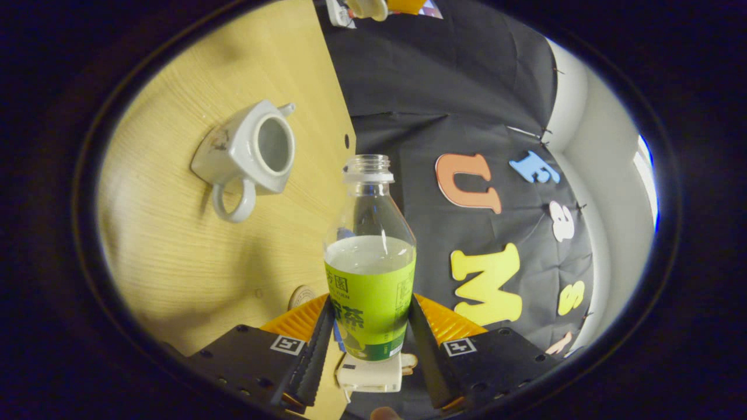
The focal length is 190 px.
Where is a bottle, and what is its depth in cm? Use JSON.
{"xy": [369, 241], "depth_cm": 10.0}
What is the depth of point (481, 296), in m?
0.493
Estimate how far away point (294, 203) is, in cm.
30.3
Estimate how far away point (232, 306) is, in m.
0.129
